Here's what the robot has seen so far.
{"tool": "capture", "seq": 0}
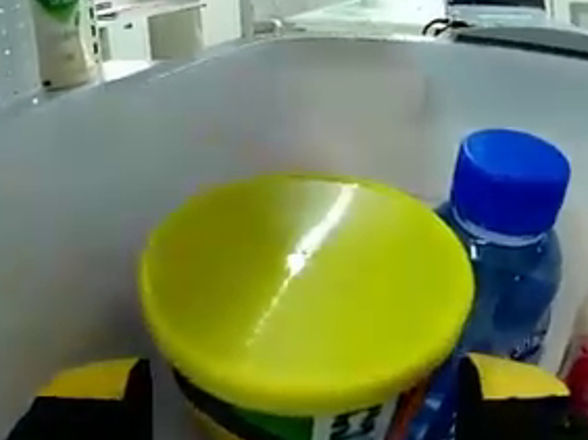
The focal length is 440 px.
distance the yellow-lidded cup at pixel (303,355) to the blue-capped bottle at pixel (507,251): 92 millimetres
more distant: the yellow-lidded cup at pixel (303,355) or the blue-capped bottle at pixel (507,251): the blue-capped bottle
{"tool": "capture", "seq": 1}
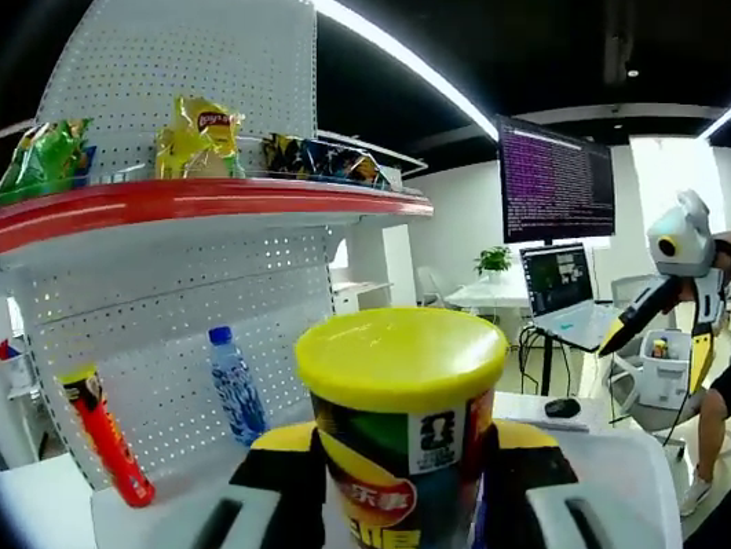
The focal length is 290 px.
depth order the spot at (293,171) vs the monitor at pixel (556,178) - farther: the monitor at pixel (556,178)
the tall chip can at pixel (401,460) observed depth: 61 millimetres
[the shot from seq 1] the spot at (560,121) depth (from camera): 2880 millimetres
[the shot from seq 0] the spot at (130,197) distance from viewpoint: 148 millimetres
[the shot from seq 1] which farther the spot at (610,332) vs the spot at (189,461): the spot at (189,461)
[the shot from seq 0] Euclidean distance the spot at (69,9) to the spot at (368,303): 416 millimetres
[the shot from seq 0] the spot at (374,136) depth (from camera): 207 millimetres
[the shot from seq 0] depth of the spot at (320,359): 70 millimetres
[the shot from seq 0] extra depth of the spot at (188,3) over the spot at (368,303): 3581 millimetres
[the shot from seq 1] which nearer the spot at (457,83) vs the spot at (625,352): the spot at (625,352)
